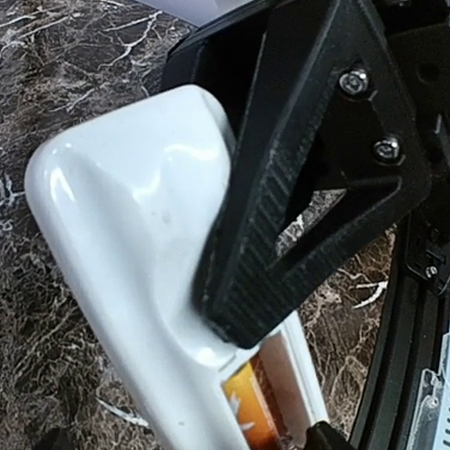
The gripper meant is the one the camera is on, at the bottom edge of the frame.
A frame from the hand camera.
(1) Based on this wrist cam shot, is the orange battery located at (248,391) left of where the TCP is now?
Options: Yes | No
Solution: No
